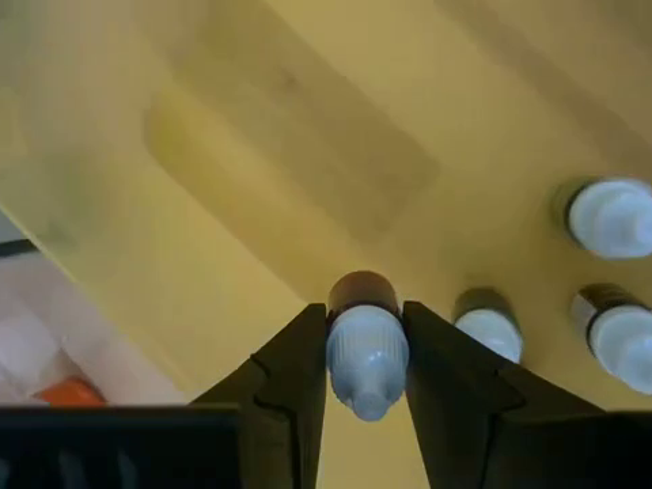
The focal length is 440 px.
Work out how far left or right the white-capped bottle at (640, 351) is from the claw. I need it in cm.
Best guess: 6.0cm right.
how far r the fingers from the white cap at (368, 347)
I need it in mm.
Approximately 26mm.
